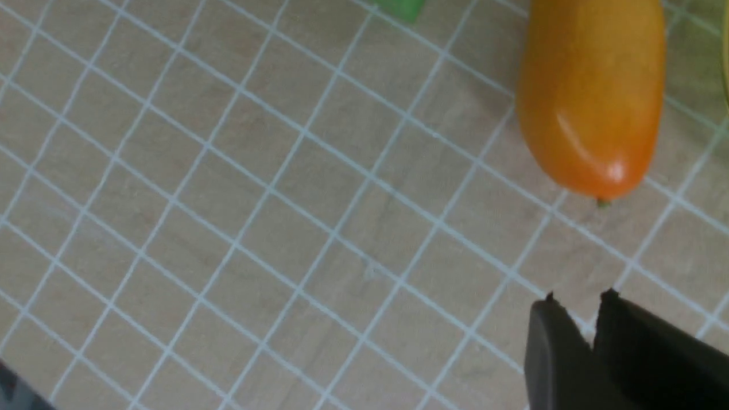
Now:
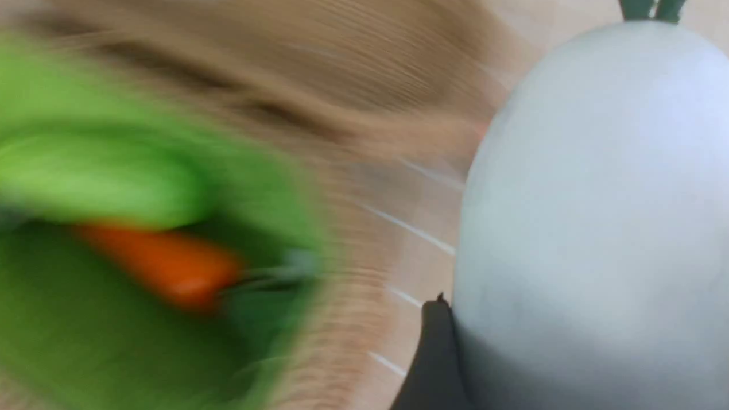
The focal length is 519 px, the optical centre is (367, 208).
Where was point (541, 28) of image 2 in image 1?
out of view
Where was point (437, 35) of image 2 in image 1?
out of view
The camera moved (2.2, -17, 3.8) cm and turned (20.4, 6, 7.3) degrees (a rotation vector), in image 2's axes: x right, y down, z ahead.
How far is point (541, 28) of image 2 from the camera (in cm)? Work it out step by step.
In image 1: out of view, so can't triangulate
Depth ≈ 34.1 cm
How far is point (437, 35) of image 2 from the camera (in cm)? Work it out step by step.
In image 1: out of view, so can't triangulate
Depth ≈ 26.9 cm
